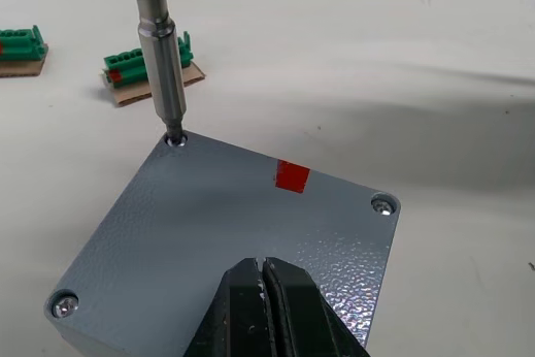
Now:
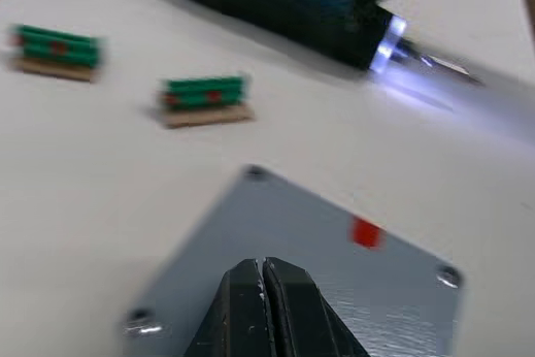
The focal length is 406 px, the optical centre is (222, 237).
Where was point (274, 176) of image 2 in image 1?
[198, 137]
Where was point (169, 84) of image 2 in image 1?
[107, 61]
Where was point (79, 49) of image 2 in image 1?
[17, 43]
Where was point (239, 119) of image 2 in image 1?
[188, 81]
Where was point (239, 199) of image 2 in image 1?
[165, 167]
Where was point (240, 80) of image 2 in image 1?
[180, 41]
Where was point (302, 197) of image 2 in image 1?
[231, 152]
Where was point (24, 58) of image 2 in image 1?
out of view
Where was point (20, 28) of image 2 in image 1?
out of view
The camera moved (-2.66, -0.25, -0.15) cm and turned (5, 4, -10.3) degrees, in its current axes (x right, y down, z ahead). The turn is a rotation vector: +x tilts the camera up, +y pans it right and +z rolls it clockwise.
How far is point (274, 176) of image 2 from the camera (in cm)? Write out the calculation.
Match in image 1: (198, 137)
Lens distortion: small
Without the rotation = (198, 137) rotated by (-5, -4, 10.3) degrees = (185, 168)
Disparity in x = 185 - 274 = -89 px
Pixels from centre = 185 - 222 = -37 px
Depth = (focal length · move right - pixels from centre · move ahead) / disparity = (406 · (-2.66) - (-37) · (-0.15)) / (-89) = (-1079.96 - 5.55) / (-89) = -1085.51 / (-89) = 12.2 cm
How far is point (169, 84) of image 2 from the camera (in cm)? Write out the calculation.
Match in image 1: (107, 61)
Lens distortion: small
Without the rotation = (107, 61) rotated by (-5, -4, 10.3) degrees = (111, 79)
Disparity in x = 111 - 169 = -58 px
Pixels from centre = 111 - 222 = -111 px
Depth = (focal length · move right - pixels from centre · move ahead) / disparity = (406 · (-2.66) - (-111) · (-0.15)) / (-58) = (-1079.96 - 16.65) / (-58) = -1096.61 / (-58) = 18.9 cm
